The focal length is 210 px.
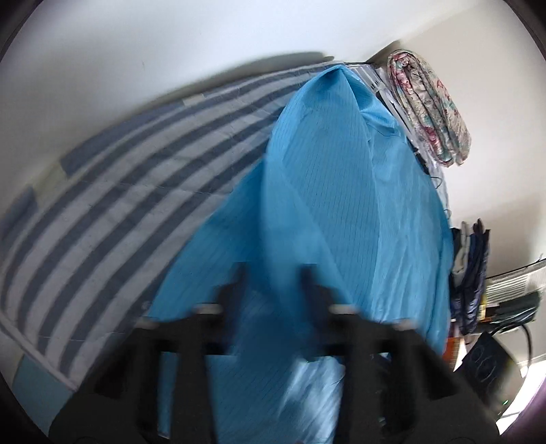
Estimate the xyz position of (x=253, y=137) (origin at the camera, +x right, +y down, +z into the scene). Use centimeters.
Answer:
(-2.0, -7.6, 18.9)

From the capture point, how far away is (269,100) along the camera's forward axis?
0.22 m

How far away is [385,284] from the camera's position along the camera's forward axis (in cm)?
27.5

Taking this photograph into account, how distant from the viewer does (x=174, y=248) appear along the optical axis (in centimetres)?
12.7

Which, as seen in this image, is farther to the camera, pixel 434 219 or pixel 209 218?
pixel 434 219

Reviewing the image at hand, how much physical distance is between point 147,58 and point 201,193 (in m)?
0.11

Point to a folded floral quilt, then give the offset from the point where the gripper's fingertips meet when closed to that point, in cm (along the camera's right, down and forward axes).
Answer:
(430, 106), offset (89.4, -68.0, 70.4)

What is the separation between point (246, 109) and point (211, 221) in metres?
0.12

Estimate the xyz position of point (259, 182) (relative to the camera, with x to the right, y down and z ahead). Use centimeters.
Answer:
(-1.1, -2.9, 16.9)

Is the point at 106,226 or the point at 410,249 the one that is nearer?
the point at 106,226

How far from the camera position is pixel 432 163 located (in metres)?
1.06

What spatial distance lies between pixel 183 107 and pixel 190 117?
0.55 inches

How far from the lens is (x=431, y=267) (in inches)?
17.84

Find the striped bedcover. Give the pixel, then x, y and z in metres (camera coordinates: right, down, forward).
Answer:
[113,191], at (-0.105, -0.018, 0.109)

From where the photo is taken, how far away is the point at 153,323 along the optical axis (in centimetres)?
6.3

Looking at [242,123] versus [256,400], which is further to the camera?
[242,123]

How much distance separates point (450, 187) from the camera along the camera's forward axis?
1.44 m

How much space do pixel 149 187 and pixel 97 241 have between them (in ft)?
0.17

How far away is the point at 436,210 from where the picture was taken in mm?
554
